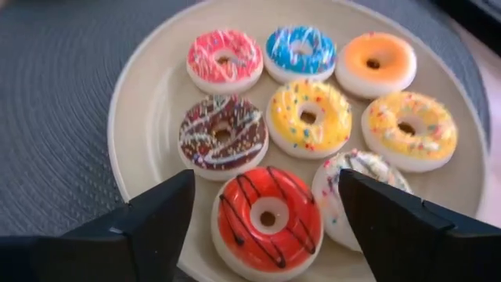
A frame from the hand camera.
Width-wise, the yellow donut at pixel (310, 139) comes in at 0.047 metres.
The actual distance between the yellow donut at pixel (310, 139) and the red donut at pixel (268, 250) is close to 0.060 metres.
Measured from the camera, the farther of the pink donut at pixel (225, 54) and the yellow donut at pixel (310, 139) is the pink donut.
